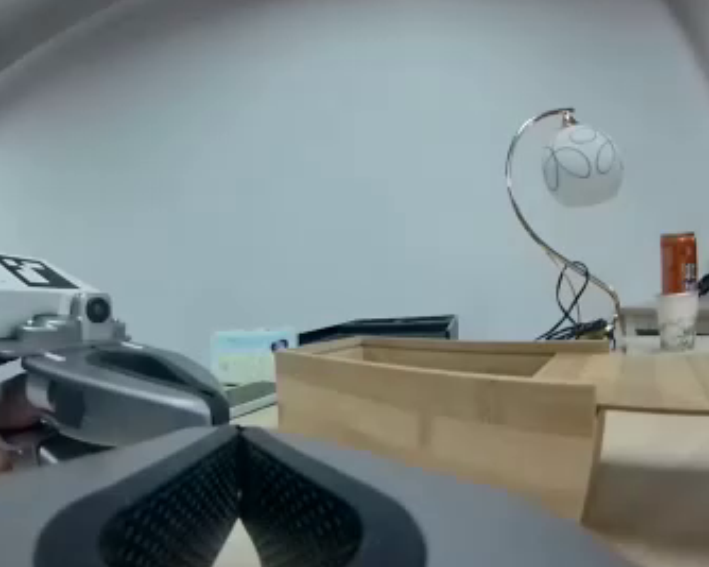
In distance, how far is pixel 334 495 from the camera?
6.9cm

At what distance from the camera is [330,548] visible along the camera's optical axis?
2.67 inches

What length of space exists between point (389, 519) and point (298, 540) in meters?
0.035

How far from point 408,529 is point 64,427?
0.452ft

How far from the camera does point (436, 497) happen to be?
7.1cm

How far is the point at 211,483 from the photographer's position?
0.262 ft

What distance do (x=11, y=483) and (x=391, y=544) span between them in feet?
0.270

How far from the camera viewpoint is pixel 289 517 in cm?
8.0

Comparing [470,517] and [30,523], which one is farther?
[470,517]

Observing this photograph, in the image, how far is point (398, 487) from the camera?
75 mm

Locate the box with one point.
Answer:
[448, 406]

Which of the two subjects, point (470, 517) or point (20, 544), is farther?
point (470, 517)

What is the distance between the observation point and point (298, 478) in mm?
78

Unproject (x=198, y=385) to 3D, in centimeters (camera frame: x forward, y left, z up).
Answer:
(11.6, 6.1, -4.3)

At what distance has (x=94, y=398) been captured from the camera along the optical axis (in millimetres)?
94

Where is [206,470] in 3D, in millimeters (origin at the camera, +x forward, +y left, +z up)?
(78, 38, -55)
